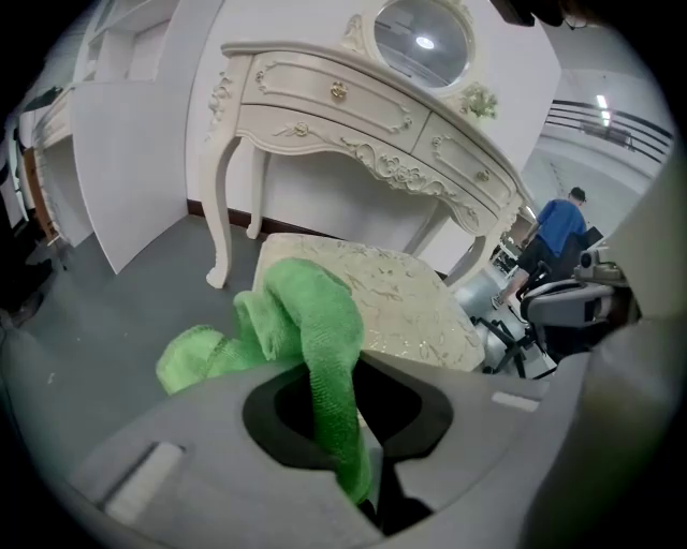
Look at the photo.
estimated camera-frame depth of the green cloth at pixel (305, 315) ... 0.090 m
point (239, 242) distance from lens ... 0.785 m
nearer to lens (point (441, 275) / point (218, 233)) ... point (218, 233)
